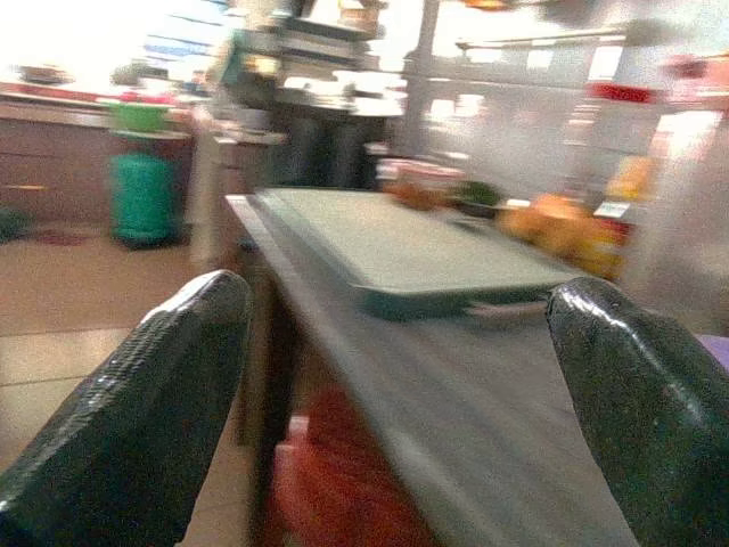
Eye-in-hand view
pixel <308, 215> depth value: 62 cm
pixel <548, 491> depth value: 24 cm
pixel <304, 294> depth value: 43 cm
pixel <467, 378> depth value: 34 cm
pixel <259, 238> depth value: 56 cm
